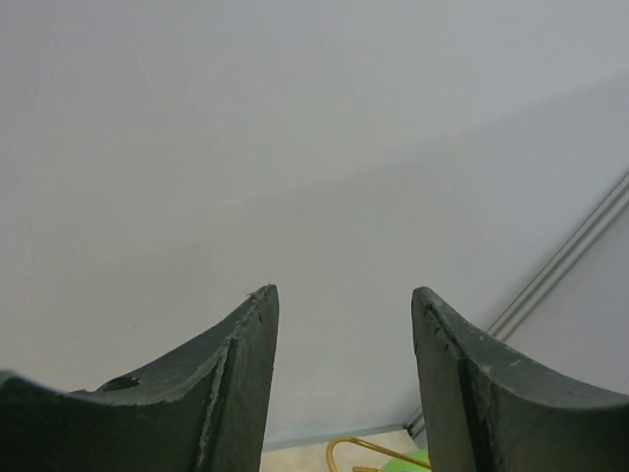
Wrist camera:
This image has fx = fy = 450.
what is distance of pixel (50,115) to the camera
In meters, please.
0.305

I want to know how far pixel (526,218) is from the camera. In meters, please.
0.671

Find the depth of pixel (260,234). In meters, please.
0.448

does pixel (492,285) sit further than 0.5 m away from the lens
Yep

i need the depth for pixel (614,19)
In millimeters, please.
488

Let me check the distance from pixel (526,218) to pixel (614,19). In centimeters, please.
28.6

